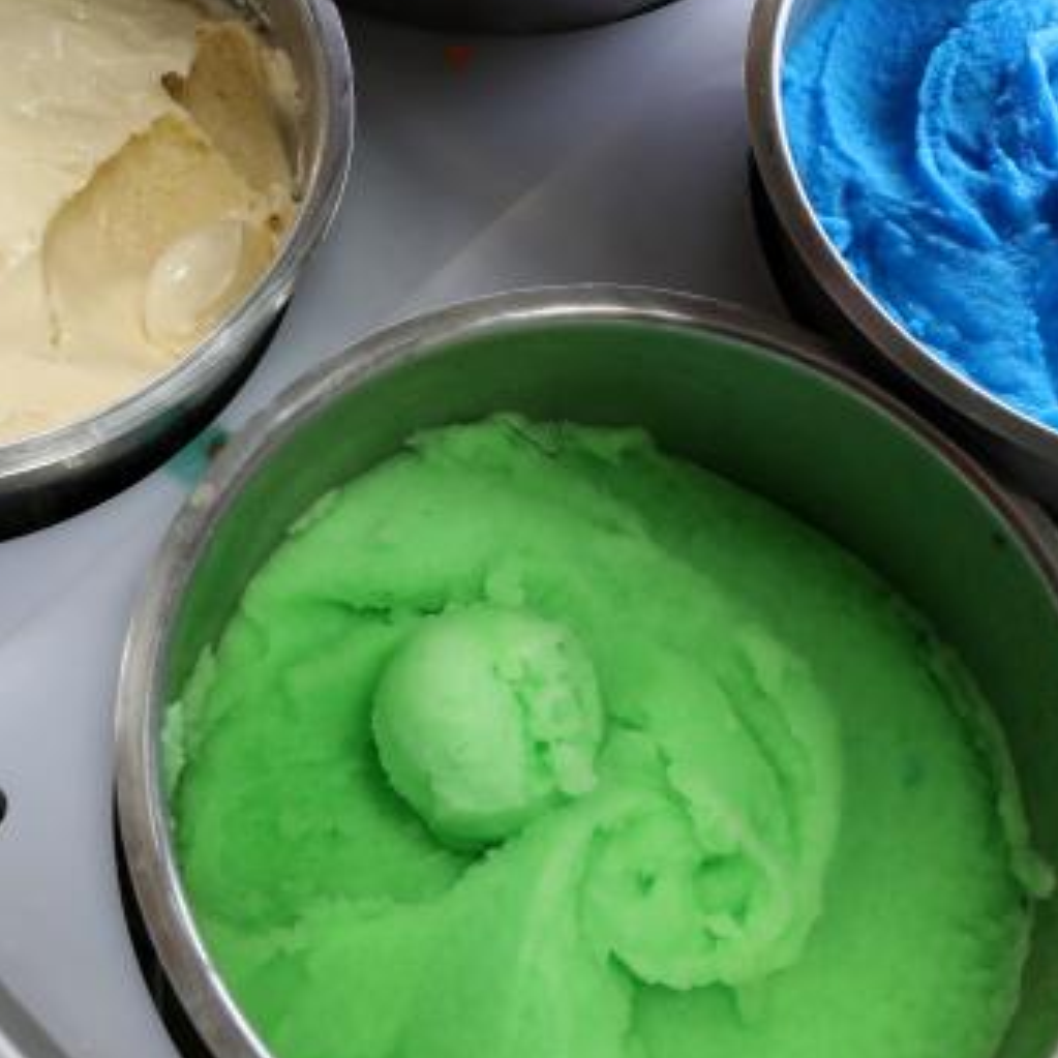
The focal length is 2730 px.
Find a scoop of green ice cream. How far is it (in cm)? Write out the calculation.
Pixel: (488, 721)
Edge pixels: (426, 823), (550, 622)
Size in pixels = sqrt((550 - 426)^2 + (823 - 622)^2) = 236 px
Actual size: about 4.8 cm
Depth = focal length * actual size / size in pixels = 2730 * 4.8 / 236 = 55.5 cm
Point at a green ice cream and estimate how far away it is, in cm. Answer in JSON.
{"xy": [606, 845], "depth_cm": 55.6}
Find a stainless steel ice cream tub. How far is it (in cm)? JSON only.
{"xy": [792, 466], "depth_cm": 60.7}
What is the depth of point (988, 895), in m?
0.563
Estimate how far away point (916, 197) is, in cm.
60.9
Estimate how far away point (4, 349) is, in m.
0.618
